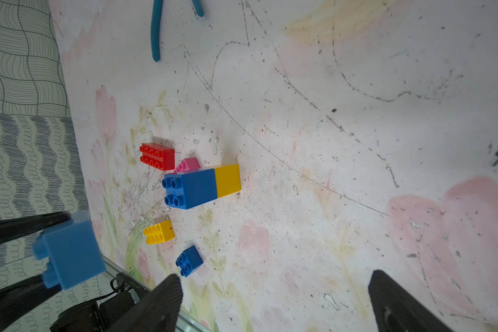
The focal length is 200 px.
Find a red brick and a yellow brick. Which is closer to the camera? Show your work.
Red brick: at (157, 157), depth: about 30.2 cm
Yellow brick: at (158, 232), depth: about 34.3 cm
Compare the depths: 30.2 < 34.3
Closer to the camera: red brick
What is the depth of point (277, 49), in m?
0.20
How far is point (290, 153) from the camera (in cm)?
20.4
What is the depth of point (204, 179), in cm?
20.3
